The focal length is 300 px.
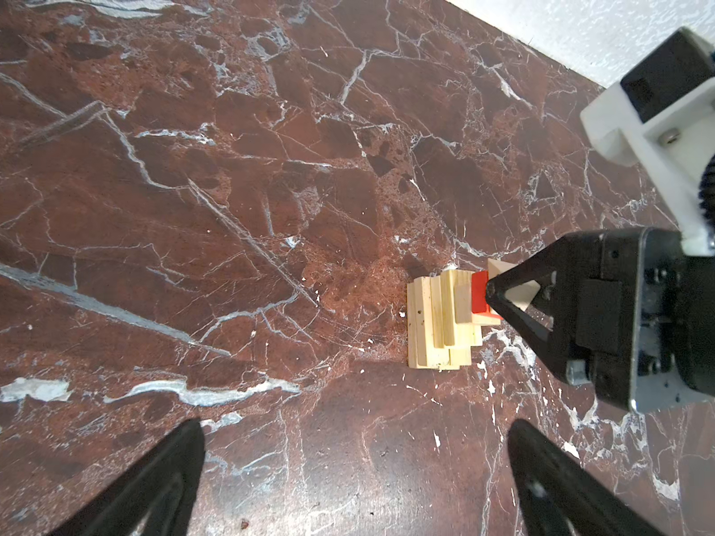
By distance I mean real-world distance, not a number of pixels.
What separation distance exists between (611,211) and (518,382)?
347 millimetres

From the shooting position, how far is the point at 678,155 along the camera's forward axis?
13.4 centimetres

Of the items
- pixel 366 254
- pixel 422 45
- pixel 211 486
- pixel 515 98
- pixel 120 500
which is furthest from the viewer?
pixel 515 98

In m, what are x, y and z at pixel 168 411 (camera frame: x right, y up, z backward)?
(-0.130, -0.092, -0.208)

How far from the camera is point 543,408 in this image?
344 millimetres

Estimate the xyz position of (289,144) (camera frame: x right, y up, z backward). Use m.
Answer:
(-0.064, 0.109, -0.285)

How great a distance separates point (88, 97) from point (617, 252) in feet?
1.126

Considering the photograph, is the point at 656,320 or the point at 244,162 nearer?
the point at 656,320

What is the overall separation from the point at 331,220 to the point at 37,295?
0.692 ft

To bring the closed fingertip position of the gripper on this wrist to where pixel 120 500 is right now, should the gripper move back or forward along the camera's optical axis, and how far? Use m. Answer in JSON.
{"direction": "back", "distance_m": 0.030}

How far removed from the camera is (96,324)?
0.202 meters

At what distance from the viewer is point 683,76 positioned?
12.4 cm

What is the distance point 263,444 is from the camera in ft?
0.744

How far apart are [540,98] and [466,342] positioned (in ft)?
1.404

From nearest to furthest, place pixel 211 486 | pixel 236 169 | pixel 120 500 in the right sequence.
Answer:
pixel 120 500, pixel 211 486, pixel 236 169

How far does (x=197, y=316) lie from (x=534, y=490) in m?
0.223

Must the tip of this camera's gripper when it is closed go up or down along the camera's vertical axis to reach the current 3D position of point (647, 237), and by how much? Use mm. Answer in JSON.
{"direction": "up", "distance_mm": 61}

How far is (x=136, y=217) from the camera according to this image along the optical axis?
224 millimetres

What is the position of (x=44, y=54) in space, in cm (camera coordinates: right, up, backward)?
(-23.0, 14.6, -22.2)

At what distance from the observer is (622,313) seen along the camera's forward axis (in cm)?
11.4

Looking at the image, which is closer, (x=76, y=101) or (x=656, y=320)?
(x=656, y=320)

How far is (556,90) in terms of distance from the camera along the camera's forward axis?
496 millimetres

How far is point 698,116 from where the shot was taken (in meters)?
0.127

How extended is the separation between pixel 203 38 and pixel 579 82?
0.604 metres

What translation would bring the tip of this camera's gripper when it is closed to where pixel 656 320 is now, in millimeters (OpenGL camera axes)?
(114, 32, -20)

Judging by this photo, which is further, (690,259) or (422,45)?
(422,45)

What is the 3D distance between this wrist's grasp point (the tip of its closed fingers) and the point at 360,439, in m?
0.183
